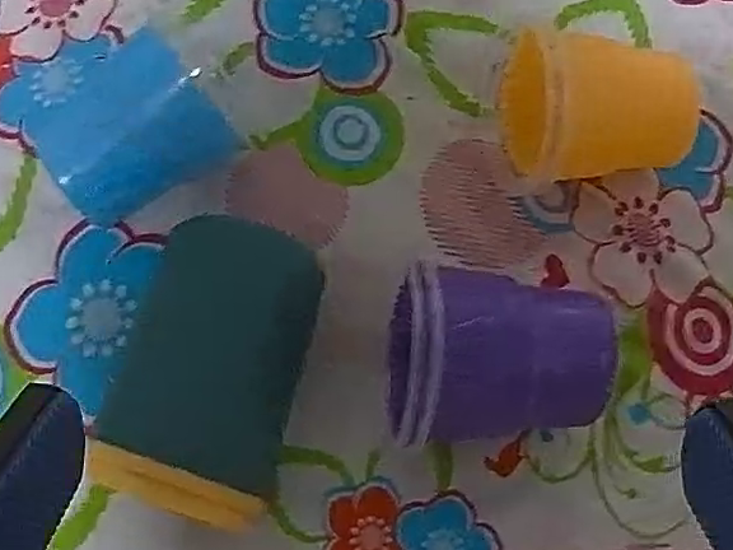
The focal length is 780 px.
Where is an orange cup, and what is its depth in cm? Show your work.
Location: (601, 103)
Endpoints: (598, 35), (598, 180)
Span in pixels = 180 - 35 = 145 px
Real span: about 6.1 cm
Distance from the camera = focal length * real span / span in pixels = 780 * 6.1 / 145 = 32.8 cm
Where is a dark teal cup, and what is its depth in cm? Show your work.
Location: (213, 383)
Endpoints: (125, 340), (294, 395)
Span in pixels = sqrt((294 - 125)^2 + (395 - 340)^2) = 178 px
Real span: about 6.3 cm
Distance from the camera = focal length * real span / span in pixels = 780 * 6.3 / 178 = 27.6 cm
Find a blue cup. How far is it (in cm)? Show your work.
Location: (130, 129)
Endpoints: (85, 66), (168, 190)
Span in pixels = sqrt((168 - 85)^2 + (190 - 66)^2) = 149 px
Real span: about 6.1 cm
Distance from the camera = focal length * real span / span in pixels = 780 * 6.1 / 149 = 31.9 cm
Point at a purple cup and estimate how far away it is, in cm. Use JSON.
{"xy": [499, 352], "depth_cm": 25.1}
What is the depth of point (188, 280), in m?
0.272
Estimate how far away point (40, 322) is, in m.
0.312
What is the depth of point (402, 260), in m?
0.333
